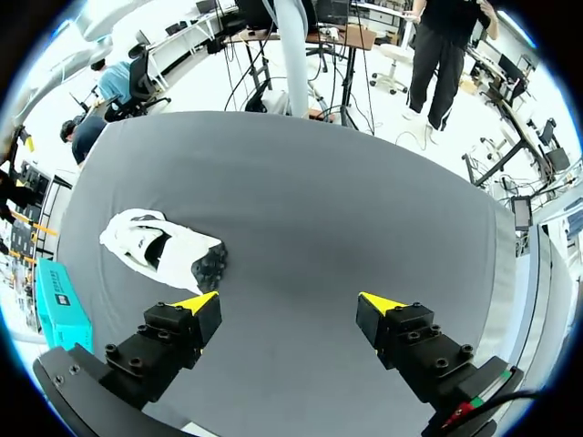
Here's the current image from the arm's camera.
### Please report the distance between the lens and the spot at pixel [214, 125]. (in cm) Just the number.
37.7

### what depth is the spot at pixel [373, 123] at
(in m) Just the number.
1.271

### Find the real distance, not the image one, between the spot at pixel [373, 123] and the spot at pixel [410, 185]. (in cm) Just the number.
129.9

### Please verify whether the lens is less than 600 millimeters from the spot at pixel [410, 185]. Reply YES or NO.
YES

